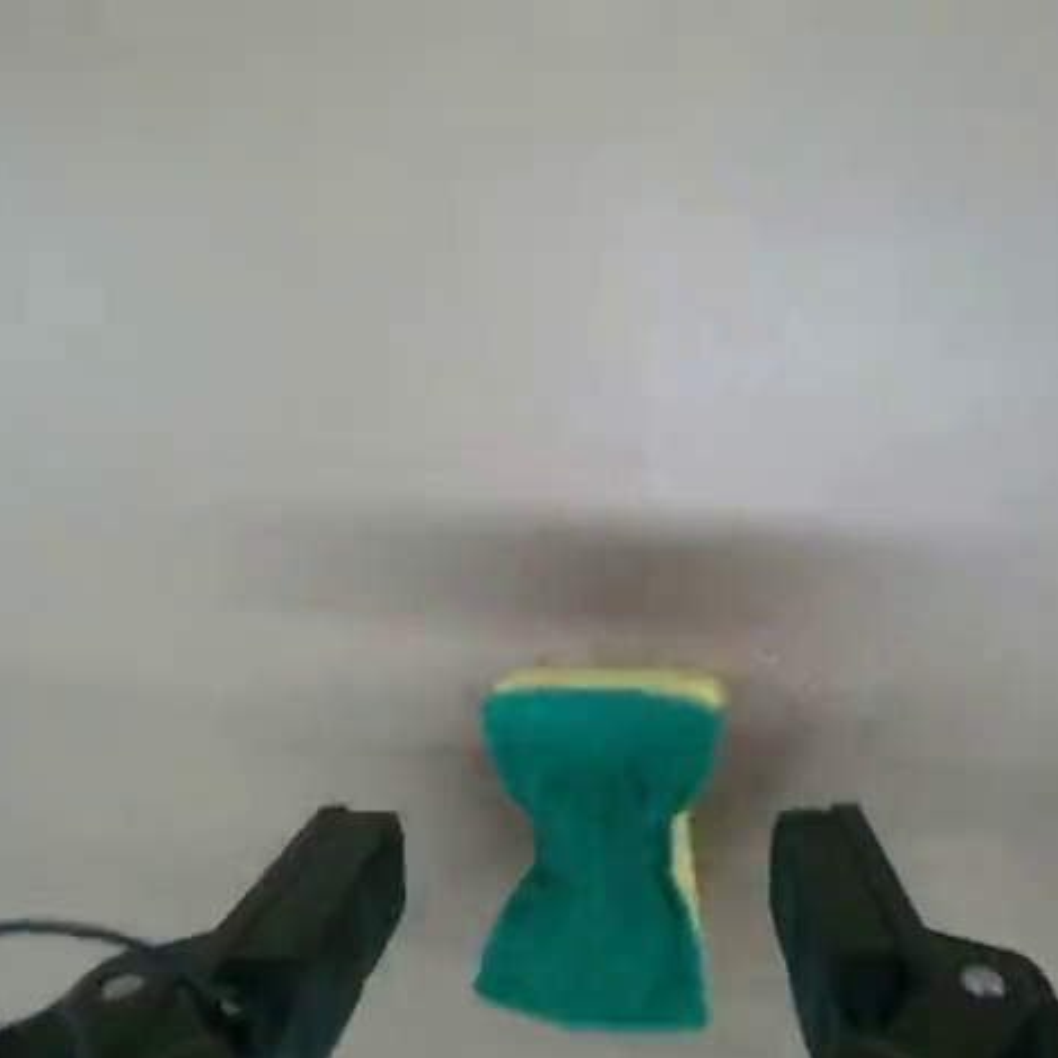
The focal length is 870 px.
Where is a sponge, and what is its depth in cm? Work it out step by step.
Pixel: (597, 861)
Edges: (597, 1027), (603, 669)
Span in the image = sqrt((603 - 597)**2 + (1027 - 669)**2) = 358 px
True span ~ 10.1 cm
Depth = focal length * true span / span in the image = 870 * 10.1 / 358 = 24.5 cm
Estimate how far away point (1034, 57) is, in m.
0.242
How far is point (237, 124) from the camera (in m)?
0.262
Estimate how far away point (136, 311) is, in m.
0.271
